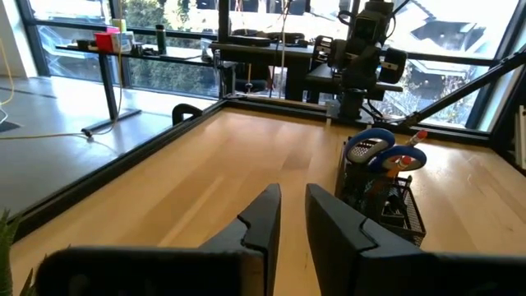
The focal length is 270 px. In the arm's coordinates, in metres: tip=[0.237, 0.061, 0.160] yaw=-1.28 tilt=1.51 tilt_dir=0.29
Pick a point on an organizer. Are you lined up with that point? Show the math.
Organizer: pixel (380, 197)
Spot straight below the gripper: below the picture
Error right in the picture ≈ 0.127 m
Error up in the picture ≈ 0.159 m
Picture right, in the arm's axes = (cos(yaw), sin(yaw)) = (cos(-1.28), sin(-1.28)) = (0.287, -0.958)
Picture up, in the arm's axes = (-sin(yaw), cos(yaw)) = (0.958, 0.287)
Move = error right × picture right + error up × picture up = 0.127 × (0.287, -0.958) + 0.159 × (0.958, 0.287) = (0.189, -0.076) m
Target = tip + move = (0.237, 0.061) + (0.189, -0.076) = (0.426, -0.015) m
Distance to move = √(0.189² + (-0.076)²) = 0.204 m
Lined up (within 0.02 m)? 0.204 ≥ 0.02, so no
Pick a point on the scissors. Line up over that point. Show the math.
Scissors: pixel (370, 154)
Spot straight below the gripper: below the picture
Error right in the picture ≈ 0.097 m
Error up in the picture ≈ 0.149 m
Picture right, in the arm's axes = (cos(yaw), sin(yaw)) = (cos(-1.28), sin(-1.28)) = (0.287, -0.958)
Picture up, in the arm's axes = (-sin(yaw), cos(yaw)) = (0.958, 0.287)
Move = error right × picture right + error up × picture up = 0.097 × (0.287, -0.958) + 0.149 × (0.958, 0.287) = (0.171, -0.050) m
Target = tip + move = (0.237, 0.061) + (0.171, -0.050) = (0.408, 0.011) m
Distance to move = √(0.171² + (-0.050)²) = 0.178 m
Already lined up (within 0.02 m)? 0.178 ≥ 0.02, so no
